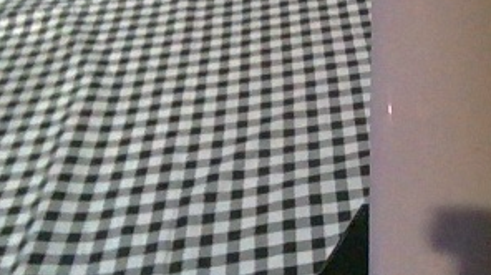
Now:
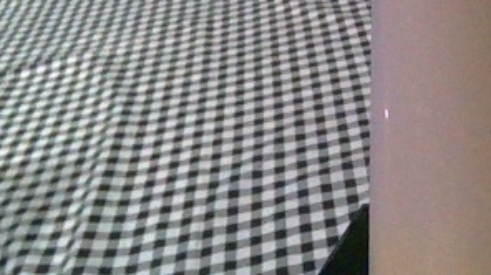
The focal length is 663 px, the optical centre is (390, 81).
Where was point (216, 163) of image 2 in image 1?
[193, 156]
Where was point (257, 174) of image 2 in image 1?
[239, 174]
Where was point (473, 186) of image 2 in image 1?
moved
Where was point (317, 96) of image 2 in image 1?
[310, 84]
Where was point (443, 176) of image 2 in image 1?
moved
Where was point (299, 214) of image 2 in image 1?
[283, 230]
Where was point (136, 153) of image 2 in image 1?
[104, 136]
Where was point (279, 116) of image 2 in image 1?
[267, 105]
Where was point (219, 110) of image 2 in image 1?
[200, 90]
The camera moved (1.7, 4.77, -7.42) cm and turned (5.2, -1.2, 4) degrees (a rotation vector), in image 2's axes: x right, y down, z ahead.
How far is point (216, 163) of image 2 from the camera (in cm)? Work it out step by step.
Match in image 1: (193, 156)
Lens distortion: small
Without the rotation = (193, 156) rotated by (-5.2, 1.2, -4) degrees = (213, 230)
Disparity in y = 230 − 163 = 67 px
Pixels from centre = 230 − 81 = 149 px
Depth = (focal length × move down − pixels from centre × move ahead) / disparity = (663 × 4.77 − 149 × (-7.42)) / 67 = (3162.51 − (-1105.58)) / 67 = 4268.09 / 67 = 63.7 cm
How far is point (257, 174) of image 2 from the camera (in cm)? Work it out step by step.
Match in image 1: (239, 174)
Lens distortion: small
Without the rotation = (239, 174) rotated by (-5.2, 1.2, -4) degrees = (260, 246)
Disparity in y = 246 − 174 = 72 px
Pixels from centre = 246 − 81 = 165 px
Depth = (focal length × move down − pixels from centre × move ahead) / disparity = (663 × 4.77 − 165 × (-7.42)) / 72 = (3162.51 − (-1224.3)) / 72 = 4386.81 / 72 = 60.9 cm
